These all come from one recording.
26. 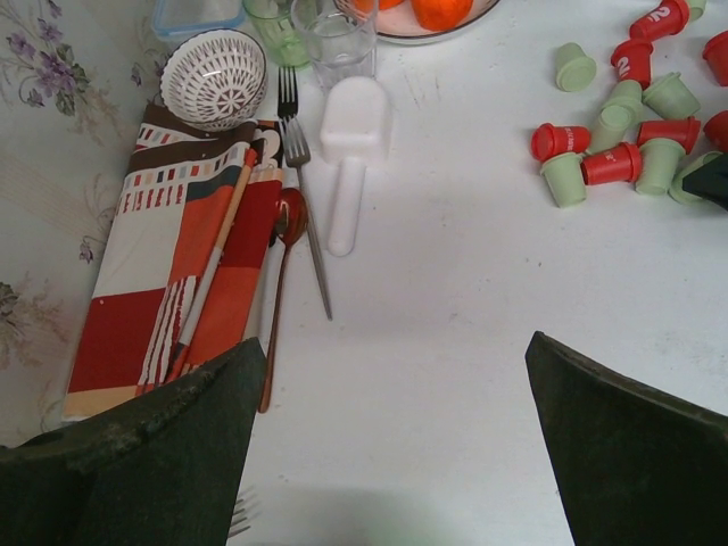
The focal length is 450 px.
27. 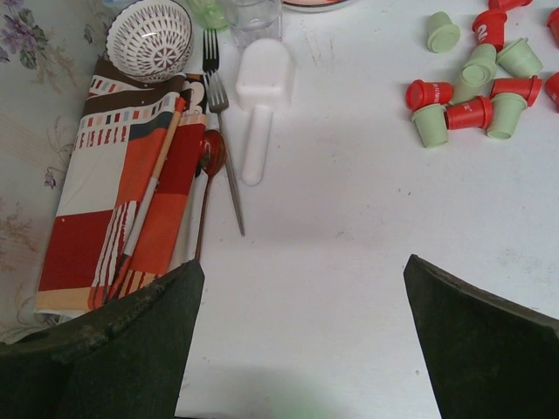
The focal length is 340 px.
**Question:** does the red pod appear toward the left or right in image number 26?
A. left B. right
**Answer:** B

